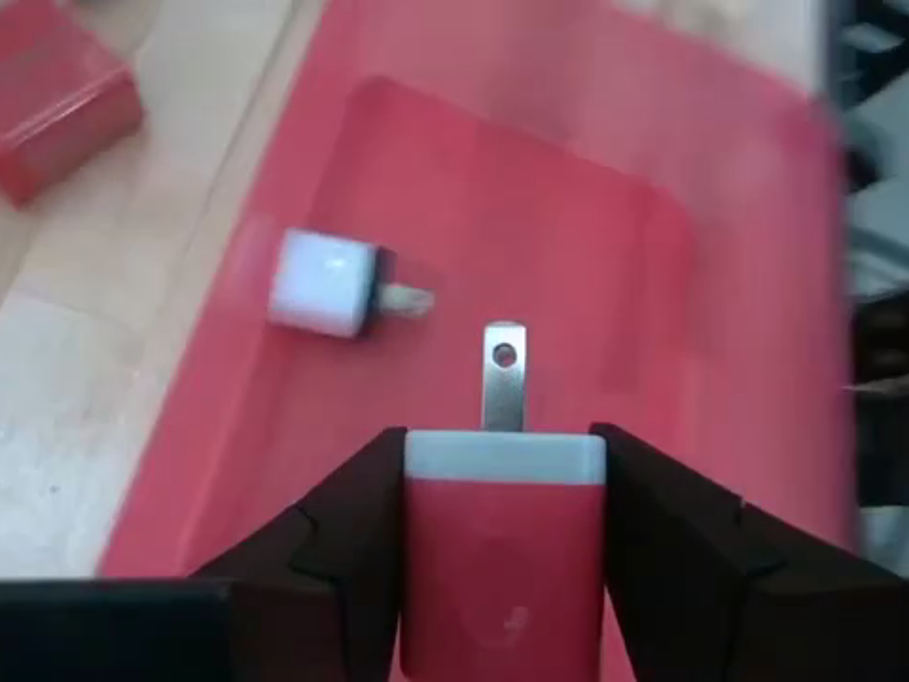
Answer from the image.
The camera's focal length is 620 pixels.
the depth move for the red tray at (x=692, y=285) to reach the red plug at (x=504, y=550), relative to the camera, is closer
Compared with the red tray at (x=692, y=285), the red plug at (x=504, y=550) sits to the left in the photo.
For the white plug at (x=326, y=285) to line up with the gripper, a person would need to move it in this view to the right.
